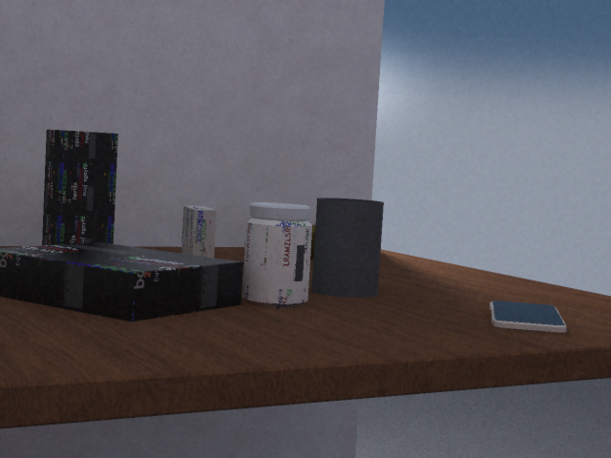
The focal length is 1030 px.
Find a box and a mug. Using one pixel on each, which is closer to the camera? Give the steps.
Box: pixel (79, 187), depth: about 133.4 cm
Mug: pixel (347, 247), depth: about 117.4 cm
Compare the depths: 117.4 < 133.4
Closer: mug
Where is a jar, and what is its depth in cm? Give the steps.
Pixel: (277, 255)
Edges: (274, 308), (280, 203)
Size in the image = sqrt((280 - 274)^2 + (308 - 203)^2) = 105 px
True size: about 10.8 cm
Depth = focal length * true size / size in the image = 1030 * 10.8 / 105 = 105.9 cm
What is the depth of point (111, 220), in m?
1.36
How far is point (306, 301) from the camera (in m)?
1.09
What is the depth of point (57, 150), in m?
1.31
